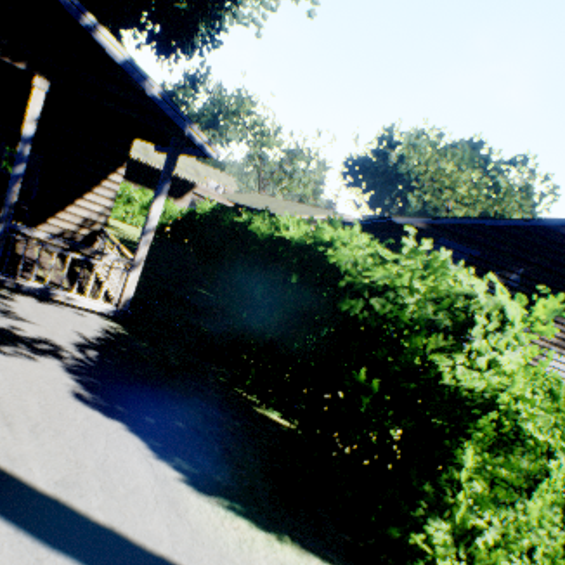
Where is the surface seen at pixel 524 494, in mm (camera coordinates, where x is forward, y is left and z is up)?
(5160, -2179, -1970)

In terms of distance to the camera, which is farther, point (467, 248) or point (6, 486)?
point (467, 248)

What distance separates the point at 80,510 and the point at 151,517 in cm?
64

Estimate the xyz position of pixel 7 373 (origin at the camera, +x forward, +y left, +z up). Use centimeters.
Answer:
(614, 327, -108)

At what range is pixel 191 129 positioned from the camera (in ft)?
32.9

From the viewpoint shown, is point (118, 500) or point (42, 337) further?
point (42, 337)

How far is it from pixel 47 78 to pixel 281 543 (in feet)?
27.1

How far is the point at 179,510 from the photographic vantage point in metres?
4.76

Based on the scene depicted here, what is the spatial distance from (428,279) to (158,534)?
3389 mm

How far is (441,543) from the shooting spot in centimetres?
479

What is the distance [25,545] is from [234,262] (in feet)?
39.1

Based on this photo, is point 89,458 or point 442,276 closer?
point 89,458

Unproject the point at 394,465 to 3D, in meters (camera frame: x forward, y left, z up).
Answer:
(5.54, -1.10, -1.86)

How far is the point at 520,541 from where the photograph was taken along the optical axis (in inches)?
210

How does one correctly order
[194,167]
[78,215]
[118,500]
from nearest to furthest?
[118,500] → [78,215] → [194,167]

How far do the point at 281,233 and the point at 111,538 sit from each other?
6.83 m

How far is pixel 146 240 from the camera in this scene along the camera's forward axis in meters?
10.6

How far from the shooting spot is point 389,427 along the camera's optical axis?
5431 millimetres

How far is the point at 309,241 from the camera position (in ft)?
27.5

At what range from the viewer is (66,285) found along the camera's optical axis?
1143 centimetres

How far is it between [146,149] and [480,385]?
149 feet

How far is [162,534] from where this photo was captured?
14.0ft

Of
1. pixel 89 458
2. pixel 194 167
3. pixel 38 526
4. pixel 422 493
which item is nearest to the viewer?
pixel 38 526
